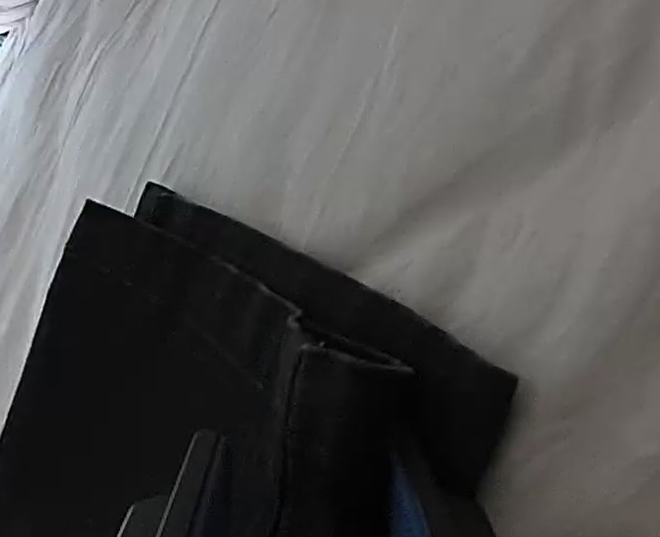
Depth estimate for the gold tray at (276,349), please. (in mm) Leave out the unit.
Not in the image.

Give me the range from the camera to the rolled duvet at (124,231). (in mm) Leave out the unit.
No rolled duvet in view.

